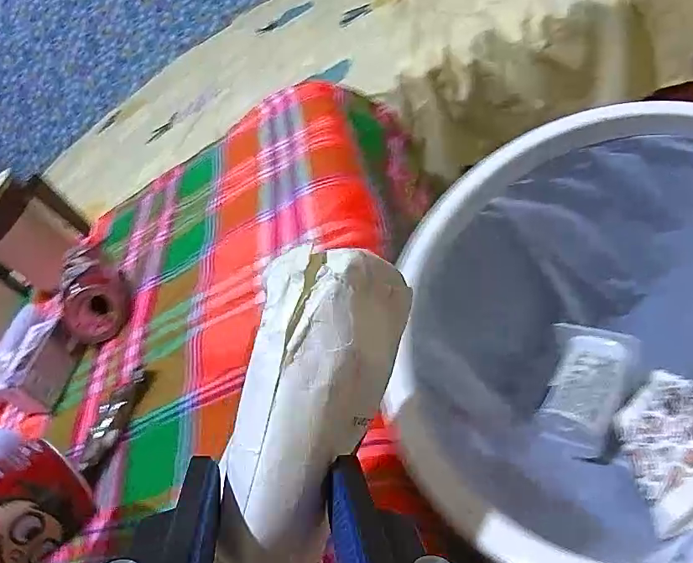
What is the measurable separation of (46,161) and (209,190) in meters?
1.335

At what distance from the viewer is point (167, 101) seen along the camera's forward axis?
1.137 metres

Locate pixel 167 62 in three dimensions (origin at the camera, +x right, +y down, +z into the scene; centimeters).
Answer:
(-50.0, -66.3, 135.9)

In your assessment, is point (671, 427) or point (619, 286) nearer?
point (671, 427)

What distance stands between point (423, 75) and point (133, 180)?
1.791ft

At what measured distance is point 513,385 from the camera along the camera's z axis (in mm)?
291

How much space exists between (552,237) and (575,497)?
14.5 cm

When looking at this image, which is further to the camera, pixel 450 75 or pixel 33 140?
pixel 33 140

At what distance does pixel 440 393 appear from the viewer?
0.726 ft

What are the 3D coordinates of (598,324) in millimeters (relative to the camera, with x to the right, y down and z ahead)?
(162, 22, 300)

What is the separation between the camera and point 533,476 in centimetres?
24.5

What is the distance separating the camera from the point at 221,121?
0.807 m

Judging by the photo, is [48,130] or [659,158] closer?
[659,158]

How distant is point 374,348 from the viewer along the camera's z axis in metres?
0.115

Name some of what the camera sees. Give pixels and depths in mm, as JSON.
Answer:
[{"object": "crumpled white carton", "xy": [323, 360], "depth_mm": 106}, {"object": "white bin", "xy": [650, 117], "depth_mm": 226}]

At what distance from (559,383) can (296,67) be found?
0.704 metres

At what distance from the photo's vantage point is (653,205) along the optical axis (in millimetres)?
251

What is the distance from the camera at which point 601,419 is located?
0.854 feet
